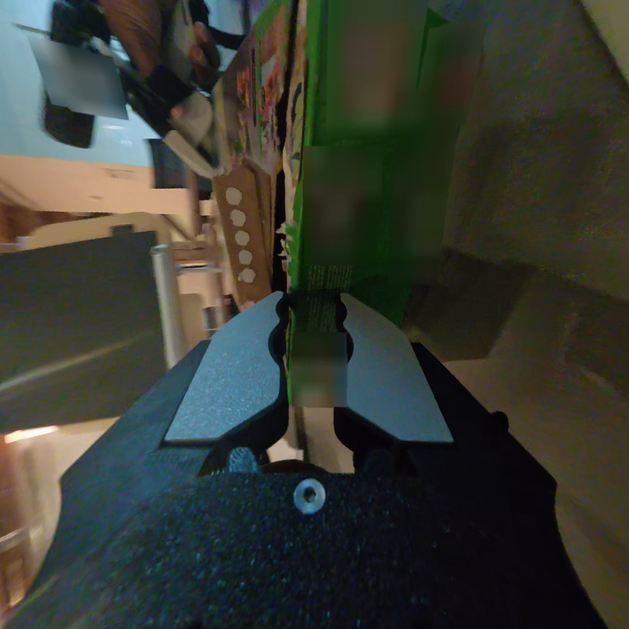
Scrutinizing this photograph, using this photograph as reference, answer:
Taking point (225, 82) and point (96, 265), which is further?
point (96, 265)

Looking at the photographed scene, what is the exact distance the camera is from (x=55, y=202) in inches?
172.69

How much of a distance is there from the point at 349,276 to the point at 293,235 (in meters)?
0.03

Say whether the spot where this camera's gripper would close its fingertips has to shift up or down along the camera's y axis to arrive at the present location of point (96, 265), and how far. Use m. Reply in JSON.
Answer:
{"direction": "up", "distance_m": 0.069}

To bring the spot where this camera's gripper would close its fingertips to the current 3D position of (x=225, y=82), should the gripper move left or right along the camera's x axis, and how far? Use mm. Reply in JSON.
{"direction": "left", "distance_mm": 62}

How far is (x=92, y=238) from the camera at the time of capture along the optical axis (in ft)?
1.40

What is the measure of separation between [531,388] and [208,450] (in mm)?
138

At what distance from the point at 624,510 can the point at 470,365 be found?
72mm

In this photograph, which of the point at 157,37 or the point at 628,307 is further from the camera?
the point at 157,37

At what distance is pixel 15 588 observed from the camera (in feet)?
8.84

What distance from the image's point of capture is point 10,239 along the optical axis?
13.511 ft

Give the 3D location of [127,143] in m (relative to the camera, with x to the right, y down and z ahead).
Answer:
(-2.694, -2.458, 3.804)

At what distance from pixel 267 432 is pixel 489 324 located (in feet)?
0.40

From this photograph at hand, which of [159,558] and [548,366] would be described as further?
[548,366]

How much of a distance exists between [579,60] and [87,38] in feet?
1.20

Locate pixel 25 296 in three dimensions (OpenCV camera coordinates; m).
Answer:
(-0.463, -0.028, 0.423)

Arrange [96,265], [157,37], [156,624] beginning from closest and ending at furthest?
[156,624] → [157,37] → [96,265]

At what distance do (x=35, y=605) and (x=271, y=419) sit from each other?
0.150ft

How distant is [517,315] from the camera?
4.82 inches

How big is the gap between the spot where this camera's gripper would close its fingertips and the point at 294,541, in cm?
11.1

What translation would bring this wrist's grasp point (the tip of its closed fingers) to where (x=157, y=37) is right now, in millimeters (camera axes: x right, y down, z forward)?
(-135, -231, 85)

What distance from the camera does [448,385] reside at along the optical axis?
0.08 metres

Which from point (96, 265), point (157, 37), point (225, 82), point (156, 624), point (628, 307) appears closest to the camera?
point (156, 624)

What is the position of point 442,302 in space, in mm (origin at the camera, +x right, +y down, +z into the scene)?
(76, -7, 157)

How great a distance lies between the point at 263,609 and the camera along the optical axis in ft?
0.12

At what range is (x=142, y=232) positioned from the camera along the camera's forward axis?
0.43 m

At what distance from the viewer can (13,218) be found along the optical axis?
430.6cm
